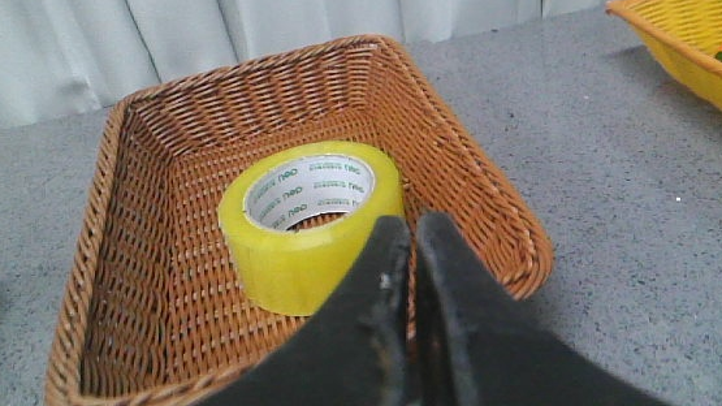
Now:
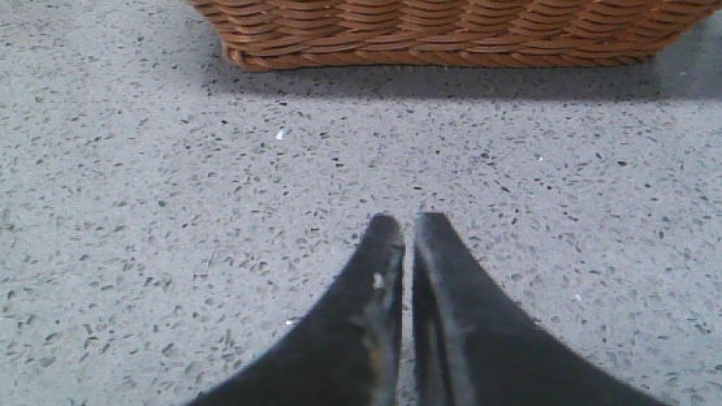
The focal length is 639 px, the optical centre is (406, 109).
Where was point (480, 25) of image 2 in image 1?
hidden
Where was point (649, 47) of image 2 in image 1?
hidden
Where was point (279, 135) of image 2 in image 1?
out of view
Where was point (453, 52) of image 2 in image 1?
hidden
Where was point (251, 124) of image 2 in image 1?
out of view
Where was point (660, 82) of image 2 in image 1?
hidden
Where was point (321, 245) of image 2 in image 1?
out of view
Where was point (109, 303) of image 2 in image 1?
out of view
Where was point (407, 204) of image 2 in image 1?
out of view
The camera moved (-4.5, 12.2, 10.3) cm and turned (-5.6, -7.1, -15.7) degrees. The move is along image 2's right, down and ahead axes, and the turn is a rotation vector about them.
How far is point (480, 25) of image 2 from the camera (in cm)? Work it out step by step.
In image 1: hidden, so can't triangulate
Estimated depth ≈ 23.2 cm
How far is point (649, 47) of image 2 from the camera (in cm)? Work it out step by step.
In image 1: hidden, so can't triangulate
Estimated depth ≈ 24.9 cm
